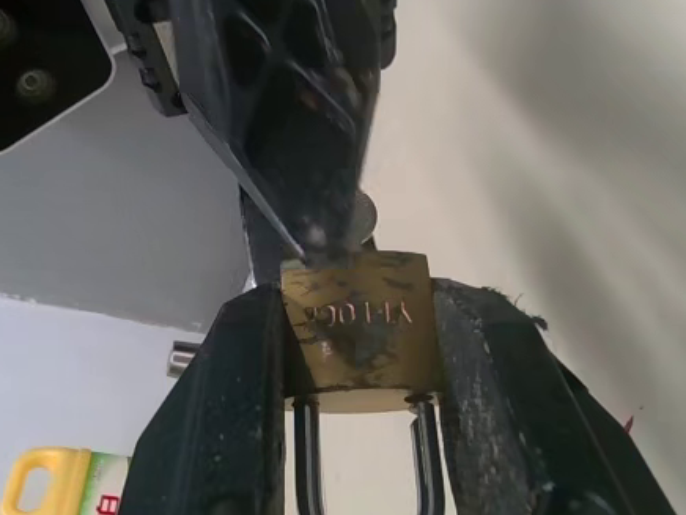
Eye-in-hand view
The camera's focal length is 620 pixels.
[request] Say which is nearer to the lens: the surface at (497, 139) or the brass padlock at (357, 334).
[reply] The brass padlock at (357, 334)
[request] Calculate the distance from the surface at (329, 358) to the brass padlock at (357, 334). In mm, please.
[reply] 5 millimetres
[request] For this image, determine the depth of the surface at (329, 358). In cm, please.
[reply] 9.0 centimetres
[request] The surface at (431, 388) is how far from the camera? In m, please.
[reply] 0.089 metres
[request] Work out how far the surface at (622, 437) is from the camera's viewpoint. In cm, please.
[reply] 6.6 centimetres
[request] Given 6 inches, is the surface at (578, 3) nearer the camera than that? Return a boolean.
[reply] False
